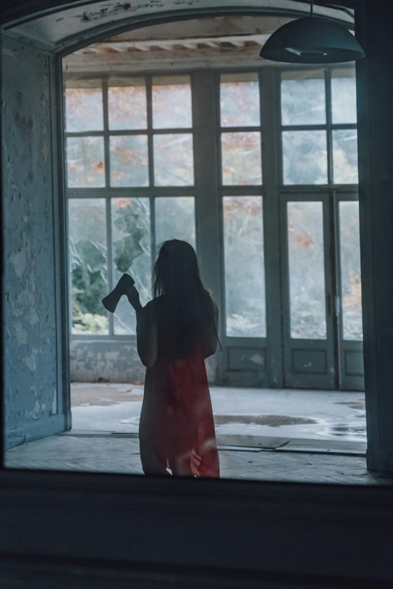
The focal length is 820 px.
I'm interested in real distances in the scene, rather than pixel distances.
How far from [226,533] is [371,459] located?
116 centimetres

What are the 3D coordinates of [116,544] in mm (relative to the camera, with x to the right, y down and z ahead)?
(-103, 321, 1064)

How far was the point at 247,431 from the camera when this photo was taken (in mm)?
6769

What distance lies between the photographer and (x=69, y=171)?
29.0 ft

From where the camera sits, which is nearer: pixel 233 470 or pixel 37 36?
pixel 233 470

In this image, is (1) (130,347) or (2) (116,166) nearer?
(1) (130,347)

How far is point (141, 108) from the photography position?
9.84 meters

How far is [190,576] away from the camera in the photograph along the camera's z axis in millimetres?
1028

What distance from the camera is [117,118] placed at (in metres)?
9.52

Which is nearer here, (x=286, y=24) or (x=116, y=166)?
(x=286, y=24)

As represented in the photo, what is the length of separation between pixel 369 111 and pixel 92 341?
16.4ft

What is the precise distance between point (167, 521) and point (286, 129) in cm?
942

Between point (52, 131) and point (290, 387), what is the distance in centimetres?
446

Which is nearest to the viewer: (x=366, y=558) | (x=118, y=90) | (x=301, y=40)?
(x=366, y=558)

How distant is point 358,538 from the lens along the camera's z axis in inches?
39.4

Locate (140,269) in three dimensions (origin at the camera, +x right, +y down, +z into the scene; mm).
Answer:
(-581, -261, 8394)

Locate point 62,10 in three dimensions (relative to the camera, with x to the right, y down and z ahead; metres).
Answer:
(-1.03, -2.17, 6.12)

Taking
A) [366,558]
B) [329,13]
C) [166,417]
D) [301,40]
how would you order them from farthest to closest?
[329,13], [301,40], [166,417], [366,558]

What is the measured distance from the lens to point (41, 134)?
23.0ft

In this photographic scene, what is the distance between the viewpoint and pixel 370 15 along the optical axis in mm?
5470

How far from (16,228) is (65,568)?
6.05m

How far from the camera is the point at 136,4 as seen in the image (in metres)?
6.29

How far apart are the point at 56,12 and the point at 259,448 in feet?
11.8
